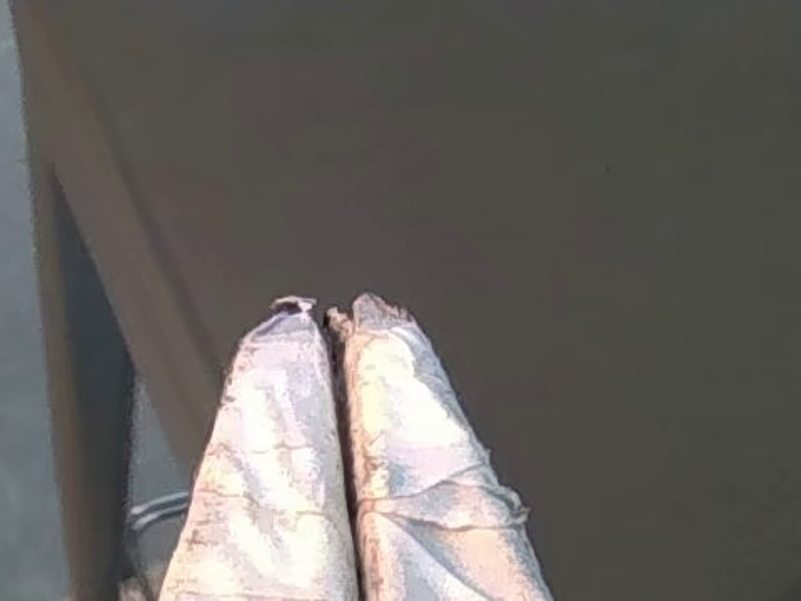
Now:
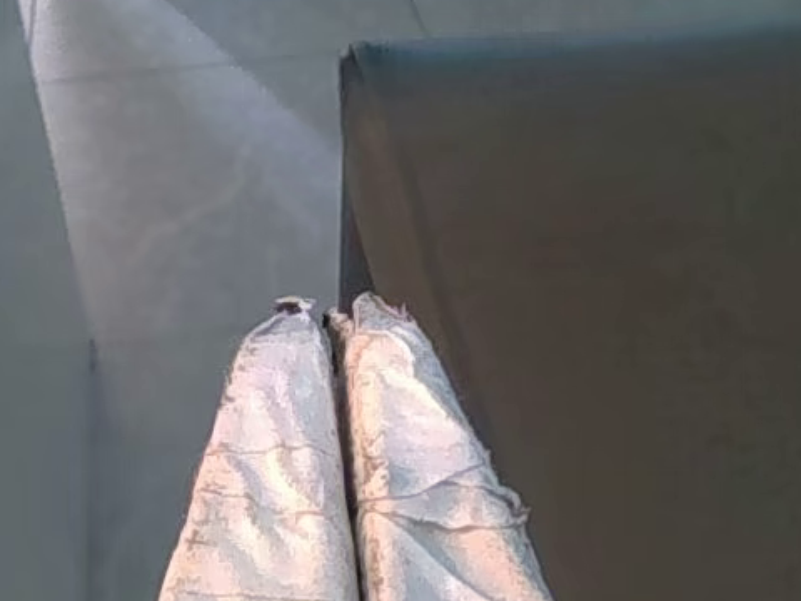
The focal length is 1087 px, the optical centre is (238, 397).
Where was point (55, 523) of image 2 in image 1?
out of view
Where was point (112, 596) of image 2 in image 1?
out of view
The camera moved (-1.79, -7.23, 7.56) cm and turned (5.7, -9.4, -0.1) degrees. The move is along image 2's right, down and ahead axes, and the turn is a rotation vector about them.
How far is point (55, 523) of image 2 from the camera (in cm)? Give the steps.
Match in image 1: out of view, so can't triangulate
Estimated depth ≈ 85.2 cm
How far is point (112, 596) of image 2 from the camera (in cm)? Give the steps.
Match in image 1: out of view, so can't triangulate
Estimated depth ≈ 97.4 cm
